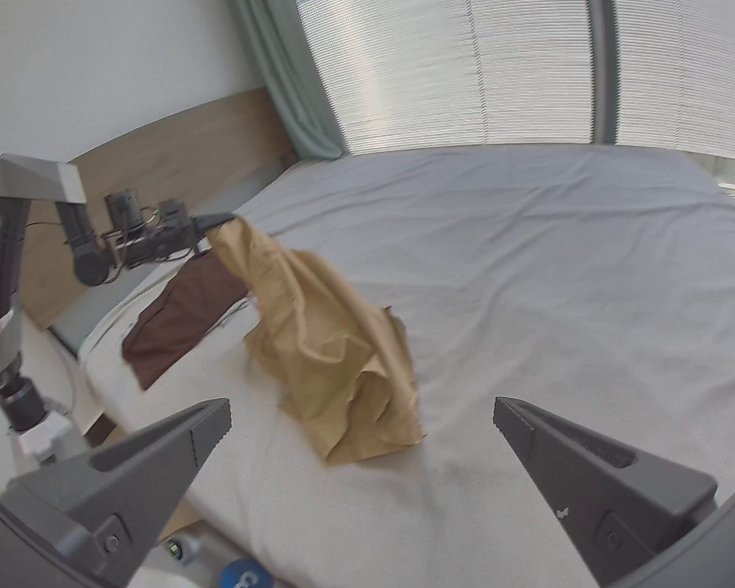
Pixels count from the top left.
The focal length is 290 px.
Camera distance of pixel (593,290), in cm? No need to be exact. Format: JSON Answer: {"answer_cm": 42}
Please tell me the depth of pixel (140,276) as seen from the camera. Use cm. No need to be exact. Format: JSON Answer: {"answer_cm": 88}
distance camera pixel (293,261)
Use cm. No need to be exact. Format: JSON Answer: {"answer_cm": 46}
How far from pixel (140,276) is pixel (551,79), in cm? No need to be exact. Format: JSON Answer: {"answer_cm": 189}
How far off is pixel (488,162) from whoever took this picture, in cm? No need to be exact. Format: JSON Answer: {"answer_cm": 95}
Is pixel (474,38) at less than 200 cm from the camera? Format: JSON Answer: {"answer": true}
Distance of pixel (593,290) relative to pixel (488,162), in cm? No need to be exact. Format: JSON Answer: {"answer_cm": 71}
